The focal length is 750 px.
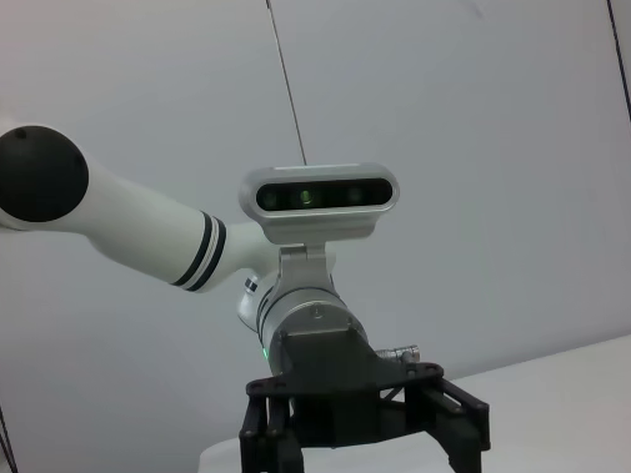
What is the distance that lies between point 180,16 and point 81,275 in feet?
1.028

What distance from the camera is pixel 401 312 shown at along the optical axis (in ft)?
2.947

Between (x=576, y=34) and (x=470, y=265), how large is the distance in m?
0.302

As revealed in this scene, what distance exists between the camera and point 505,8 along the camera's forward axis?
889 mm

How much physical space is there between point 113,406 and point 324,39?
488 millimetres

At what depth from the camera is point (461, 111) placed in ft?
2.925

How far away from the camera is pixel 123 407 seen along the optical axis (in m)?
0.881

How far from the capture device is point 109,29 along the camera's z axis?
0.848 metres

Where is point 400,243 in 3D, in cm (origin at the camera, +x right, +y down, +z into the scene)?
(10.1, 0.9, 89.4)

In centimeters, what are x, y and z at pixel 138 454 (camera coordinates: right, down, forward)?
(-20.5, 25.2, 88.7)

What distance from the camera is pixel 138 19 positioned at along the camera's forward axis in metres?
0.850

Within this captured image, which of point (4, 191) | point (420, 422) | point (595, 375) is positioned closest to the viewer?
point (420, 422)

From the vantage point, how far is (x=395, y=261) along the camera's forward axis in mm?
894

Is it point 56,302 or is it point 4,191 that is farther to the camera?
point 56,302

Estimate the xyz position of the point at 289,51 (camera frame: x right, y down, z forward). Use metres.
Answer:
(-0.030, -0.213, 0.868)

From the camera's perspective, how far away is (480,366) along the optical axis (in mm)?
910

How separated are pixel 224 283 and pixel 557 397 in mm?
384

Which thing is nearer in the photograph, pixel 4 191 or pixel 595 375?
pixel 4 191

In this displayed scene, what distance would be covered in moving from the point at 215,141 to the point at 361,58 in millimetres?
195

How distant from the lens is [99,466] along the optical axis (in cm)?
88.3

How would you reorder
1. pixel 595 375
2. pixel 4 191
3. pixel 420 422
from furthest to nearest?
pixel 595 375, pixel 4 191, pixel 420 422

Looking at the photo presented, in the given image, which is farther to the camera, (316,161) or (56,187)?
(316,161)

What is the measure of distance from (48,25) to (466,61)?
476 millimetres
